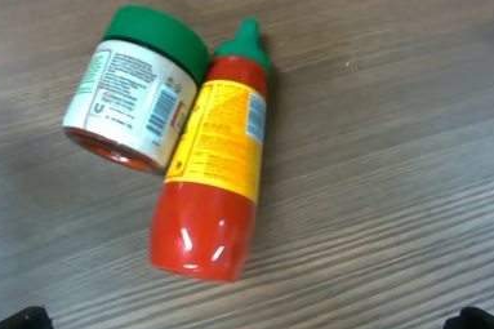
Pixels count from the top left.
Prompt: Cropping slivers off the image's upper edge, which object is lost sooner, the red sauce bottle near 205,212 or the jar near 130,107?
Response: The jar

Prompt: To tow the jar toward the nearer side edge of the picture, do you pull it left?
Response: Yes

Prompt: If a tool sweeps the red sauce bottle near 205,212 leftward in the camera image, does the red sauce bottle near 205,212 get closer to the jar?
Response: Yes

